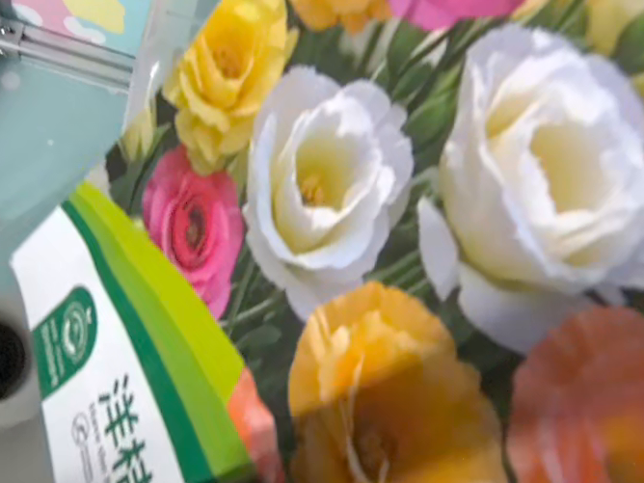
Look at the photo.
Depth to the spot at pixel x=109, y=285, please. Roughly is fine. Estimated at 5 inches.
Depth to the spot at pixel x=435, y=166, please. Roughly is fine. Estimated at 3 inches.
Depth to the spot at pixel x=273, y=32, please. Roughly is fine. Estimated at 4 inches.
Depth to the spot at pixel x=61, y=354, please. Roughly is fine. Estimated at 6 inches.
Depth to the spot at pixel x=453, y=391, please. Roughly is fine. Estimated at 3 inches.
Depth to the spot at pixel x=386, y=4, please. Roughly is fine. Estimated at 4 inches.
